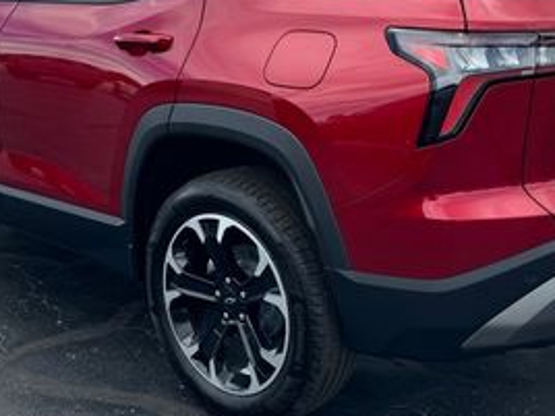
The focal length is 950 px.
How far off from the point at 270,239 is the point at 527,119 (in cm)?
86

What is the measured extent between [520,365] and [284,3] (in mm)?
1772

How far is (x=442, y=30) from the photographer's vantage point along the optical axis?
8.27ft

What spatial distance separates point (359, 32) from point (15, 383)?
1884 mm

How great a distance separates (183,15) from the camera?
10.2ft

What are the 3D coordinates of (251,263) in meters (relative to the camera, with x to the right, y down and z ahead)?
(-0.08, 0.18, 3.12)

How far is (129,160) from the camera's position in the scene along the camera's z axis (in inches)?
131

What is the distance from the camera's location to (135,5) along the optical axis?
3284 millimetres

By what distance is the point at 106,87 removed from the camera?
131 inches

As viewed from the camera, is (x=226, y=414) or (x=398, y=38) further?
(x=226, y=414)

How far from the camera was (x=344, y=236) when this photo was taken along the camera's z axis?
2.76 m

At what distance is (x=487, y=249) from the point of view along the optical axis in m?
2.58

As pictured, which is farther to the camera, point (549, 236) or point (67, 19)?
point (67, 19)

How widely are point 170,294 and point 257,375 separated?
0.44m

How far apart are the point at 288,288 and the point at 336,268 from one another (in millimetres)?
191

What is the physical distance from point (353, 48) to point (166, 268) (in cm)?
112

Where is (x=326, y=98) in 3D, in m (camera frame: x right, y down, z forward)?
(0.14, -0.31, 2.68)

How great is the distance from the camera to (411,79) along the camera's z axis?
253 centimetres

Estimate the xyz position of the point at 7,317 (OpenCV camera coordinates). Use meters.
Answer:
(-1.15, 0.46, 4.13)

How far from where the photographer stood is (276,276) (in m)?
2.98

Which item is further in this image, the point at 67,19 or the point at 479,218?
the point at 67,19
